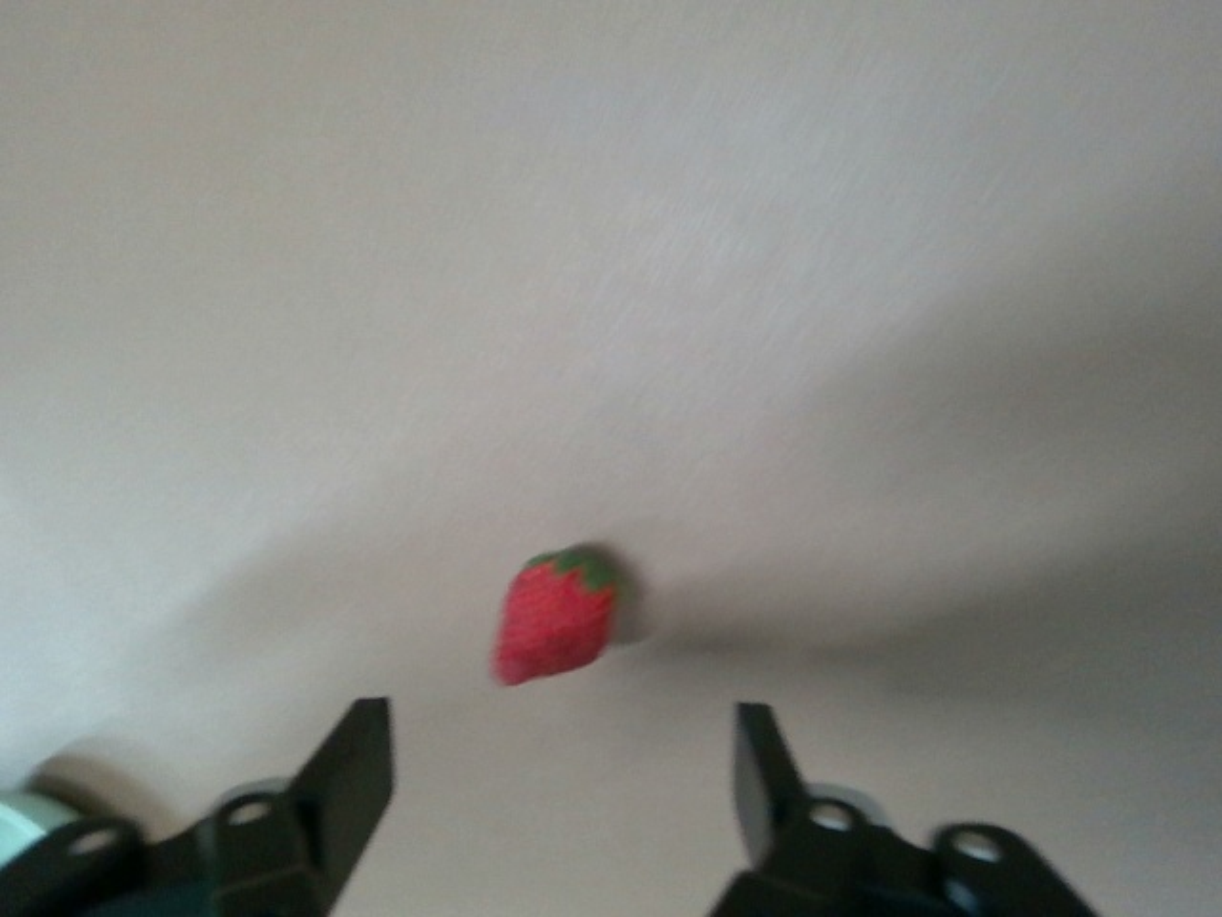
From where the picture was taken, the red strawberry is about 19.8 centimeters away.
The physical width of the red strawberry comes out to 3.1 centimeters.
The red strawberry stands 2.6 centimeters high.
